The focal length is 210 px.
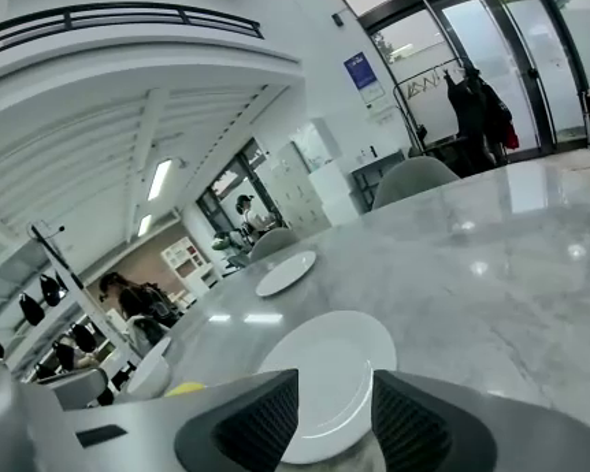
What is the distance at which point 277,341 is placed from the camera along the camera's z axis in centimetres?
25.3

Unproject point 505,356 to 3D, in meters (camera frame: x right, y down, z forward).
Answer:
(0.135, 0.074, 0.076)

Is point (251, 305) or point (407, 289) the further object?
point (251, 305)

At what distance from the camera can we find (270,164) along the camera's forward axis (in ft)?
11.10

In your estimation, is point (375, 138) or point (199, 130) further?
point (199, 130)

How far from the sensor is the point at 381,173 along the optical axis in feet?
8.96

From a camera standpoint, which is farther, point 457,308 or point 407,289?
point 407,289

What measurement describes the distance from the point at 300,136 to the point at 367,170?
1096 mm

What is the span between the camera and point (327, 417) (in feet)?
0.37

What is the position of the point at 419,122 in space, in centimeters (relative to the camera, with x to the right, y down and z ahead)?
(158.7, -160.1, 234.7)

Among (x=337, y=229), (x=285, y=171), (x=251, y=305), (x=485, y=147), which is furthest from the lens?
(x=285, y=171)

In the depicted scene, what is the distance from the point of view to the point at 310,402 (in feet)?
0.43

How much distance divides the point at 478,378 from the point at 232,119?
4399mm

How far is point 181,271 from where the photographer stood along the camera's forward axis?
511.1cm

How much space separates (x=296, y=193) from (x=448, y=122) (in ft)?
7.95

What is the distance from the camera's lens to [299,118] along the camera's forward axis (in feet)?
10.45

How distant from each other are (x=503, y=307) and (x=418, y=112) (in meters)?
3.14

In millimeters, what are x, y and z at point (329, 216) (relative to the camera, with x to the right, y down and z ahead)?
(507, -295, 3101)

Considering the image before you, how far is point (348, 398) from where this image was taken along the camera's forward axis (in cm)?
11.7

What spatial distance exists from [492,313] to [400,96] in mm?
3145

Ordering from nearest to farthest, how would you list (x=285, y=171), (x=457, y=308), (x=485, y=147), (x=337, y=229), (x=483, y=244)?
1. (x=457, y=308)
2. (x=483, y=244)
3. (x=337, y=229)
4. (x=485, y=147)
5. (x=285, y=171)

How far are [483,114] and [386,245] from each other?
1.75 m

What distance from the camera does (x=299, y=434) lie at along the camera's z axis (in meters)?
0.11
